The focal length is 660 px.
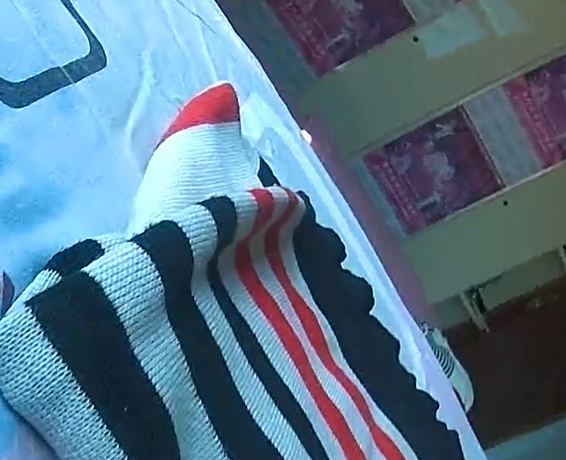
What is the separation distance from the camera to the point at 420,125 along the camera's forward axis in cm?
268.6

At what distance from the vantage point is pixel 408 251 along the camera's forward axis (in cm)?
287.7

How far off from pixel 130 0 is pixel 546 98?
100.08 inches

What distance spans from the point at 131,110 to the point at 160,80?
0.164 feet

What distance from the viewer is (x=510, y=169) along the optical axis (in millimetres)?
2681

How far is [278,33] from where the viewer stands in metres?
2.64

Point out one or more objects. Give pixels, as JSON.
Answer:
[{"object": "sweater", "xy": [219, 365]}]

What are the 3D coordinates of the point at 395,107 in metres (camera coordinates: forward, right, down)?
(2.676, 0.458, -0.512)

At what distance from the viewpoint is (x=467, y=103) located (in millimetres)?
2618

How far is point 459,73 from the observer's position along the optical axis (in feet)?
8.48

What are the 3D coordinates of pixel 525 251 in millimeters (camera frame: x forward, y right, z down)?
(2795, 1059, 61)

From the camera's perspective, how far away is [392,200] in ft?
9.22

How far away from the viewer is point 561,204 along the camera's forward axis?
105.84 inches

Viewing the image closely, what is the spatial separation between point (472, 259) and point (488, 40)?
3.131 feet

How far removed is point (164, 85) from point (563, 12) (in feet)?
8.38
